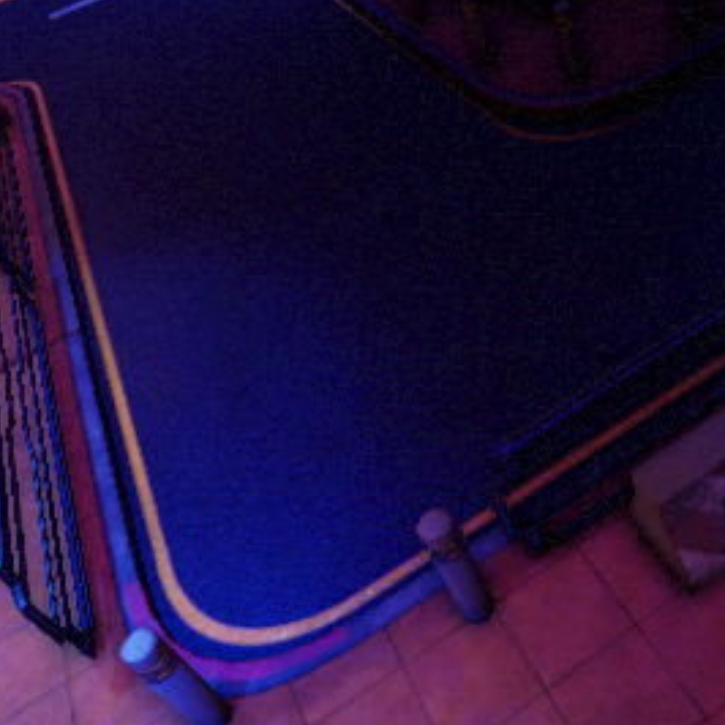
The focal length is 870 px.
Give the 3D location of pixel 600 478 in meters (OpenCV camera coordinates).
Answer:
(1.70, 0.79, 6.10)

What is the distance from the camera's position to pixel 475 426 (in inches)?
297

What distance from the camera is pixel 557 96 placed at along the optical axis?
1023 centimetres

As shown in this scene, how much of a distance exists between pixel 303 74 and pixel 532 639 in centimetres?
989

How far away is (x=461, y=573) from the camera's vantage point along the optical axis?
5.73m

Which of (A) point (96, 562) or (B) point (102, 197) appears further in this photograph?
(B) point (102, 197)

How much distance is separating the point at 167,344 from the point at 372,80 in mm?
5220

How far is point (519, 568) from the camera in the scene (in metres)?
6.31

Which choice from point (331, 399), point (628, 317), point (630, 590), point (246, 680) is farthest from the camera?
point (331, 399)

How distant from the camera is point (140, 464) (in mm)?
8676

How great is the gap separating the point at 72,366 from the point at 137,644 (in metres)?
4.66

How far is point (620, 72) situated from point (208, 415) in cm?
629

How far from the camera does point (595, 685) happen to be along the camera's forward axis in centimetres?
559

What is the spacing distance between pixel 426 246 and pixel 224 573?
3885 mm

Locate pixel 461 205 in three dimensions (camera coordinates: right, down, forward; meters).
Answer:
(1.16, -1.81, 9.70)

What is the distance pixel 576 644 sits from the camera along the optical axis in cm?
580

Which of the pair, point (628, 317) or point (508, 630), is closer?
point (508, 630)

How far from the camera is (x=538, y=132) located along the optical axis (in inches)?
401

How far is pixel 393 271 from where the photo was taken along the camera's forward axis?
9.32 metres

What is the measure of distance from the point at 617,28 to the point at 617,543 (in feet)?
25.1

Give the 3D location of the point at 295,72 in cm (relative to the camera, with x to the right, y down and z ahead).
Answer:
(-100, -459, 1348)

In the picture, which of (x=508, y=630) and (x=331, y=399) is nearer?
(x=508, y=630)

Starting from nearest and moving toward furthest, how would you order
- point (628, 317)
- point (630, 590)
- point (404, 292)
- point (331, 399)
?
point (630, 590)
point (628, 317)
point (331, 399)
point (404, 292)
